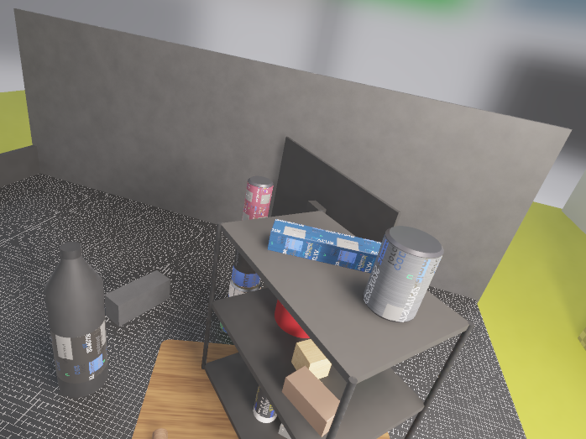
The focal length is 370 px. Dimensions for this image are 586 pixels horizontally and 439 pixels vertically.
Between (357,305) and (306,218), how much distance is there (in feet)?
0.819

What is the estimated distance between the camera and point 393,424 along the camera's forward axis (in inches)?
21.74

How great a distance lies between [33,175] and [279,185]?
39.68 inches

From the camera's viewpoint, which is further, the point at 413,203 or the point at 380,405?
the point at 413,203

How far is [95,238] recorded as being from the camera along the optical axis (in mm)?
1132

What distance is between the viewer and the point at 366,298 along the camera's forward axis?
50.3 cm

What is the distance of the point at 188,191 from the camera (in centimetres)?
133.0

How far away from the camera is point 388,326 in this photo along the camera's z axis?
477 millimetres

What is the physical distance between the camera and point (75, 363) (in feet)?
2.095

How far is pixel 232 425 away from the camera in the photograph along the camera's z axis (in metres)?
0.687

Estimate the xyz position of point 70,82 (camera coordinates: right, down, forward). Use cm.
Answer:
(-77.2, -47.6, 125.6)

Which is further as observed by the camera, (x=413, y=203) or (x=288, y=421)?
(x=413, y=203)

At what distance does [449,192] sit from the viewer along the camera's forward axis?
112.7 centimetres

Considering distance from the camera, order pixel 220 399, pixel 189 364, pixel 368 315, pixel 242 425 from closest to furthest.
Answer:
1. pixel 368 315
2. pixel 242 425
3. pixel 220 399
4. pixel 189 364

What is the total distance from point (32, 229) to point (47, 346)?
509 mm

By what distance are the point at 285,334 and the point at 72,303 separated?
36.1cm

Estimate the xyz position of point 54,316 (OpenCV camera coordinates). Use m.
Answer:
(-0.392, 0.159, 0.590)
